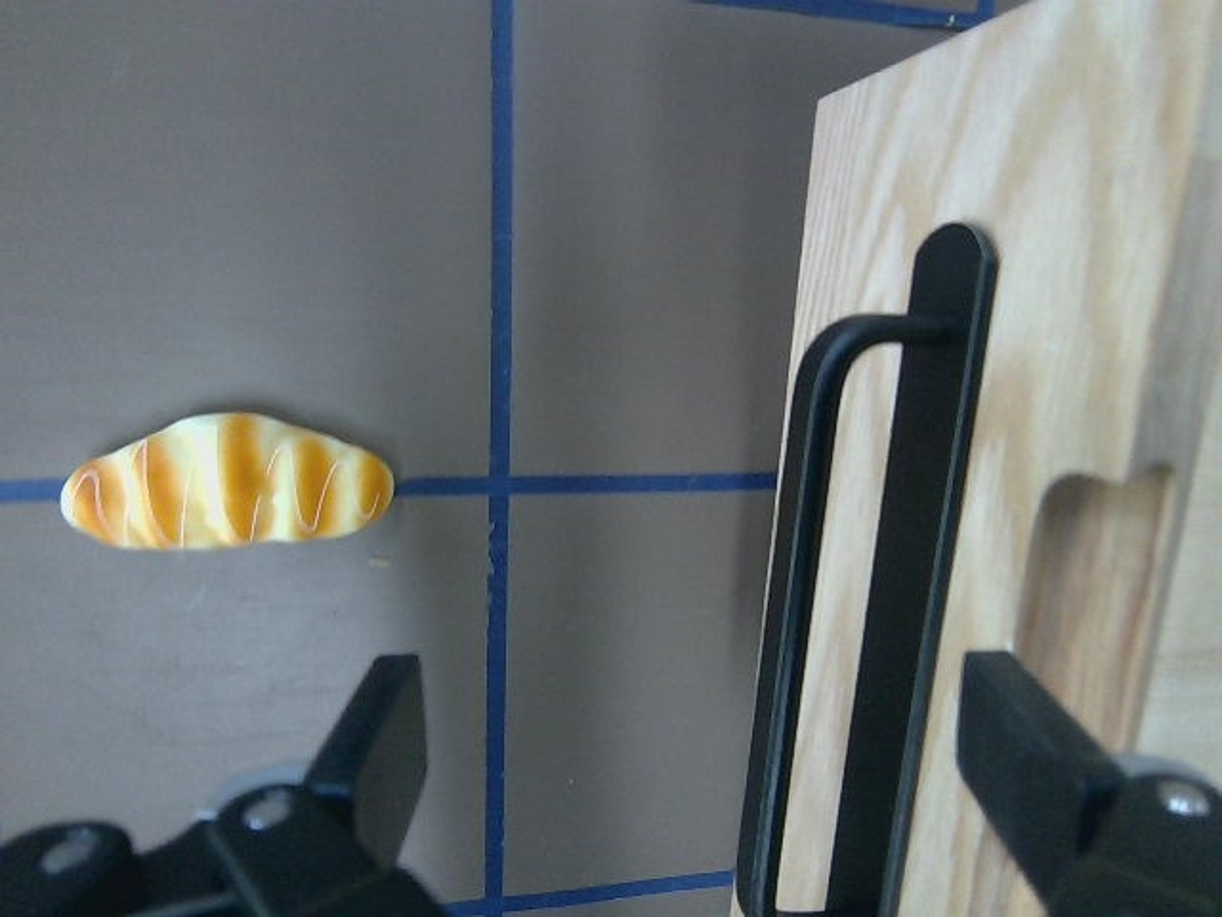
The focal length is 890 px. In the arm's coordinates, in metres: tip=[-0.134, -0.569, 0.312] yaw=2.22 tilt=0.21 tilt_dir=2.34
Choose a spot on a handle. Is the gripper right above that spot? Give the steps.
Handle: at (875, 616)
Going straight down, the gripper lands at: (542, 433)
Gap right in the image ~ 0.061 m
Gap up in the image ~ -0.014 m
Image right, in the arm's axes = (cos(yaw), sin(yaw)) = (cos(2.22), sin(2.22)) = (-0.605, 0.797)
Image up, in the arm's axes = (-sin(yaw), cos(yaw)) = (-0.797, -0.605)
Move = gap right * image right + gap up * image up = 0.061 * (-0.605, 0.797) + (-0.014) * (-0.797, -0.605) = (-0.026, 0.057) m
Target = tip + move = (-0.134, -0.569) + (-0.026, 0.057) = (-0.160, -0.512) m
Length of the move = sqrt((-0.026)**2 + 0.057**2) = 0.063 m
Lined up (within 0.02 m)? 0.063 >= 0.02, so no
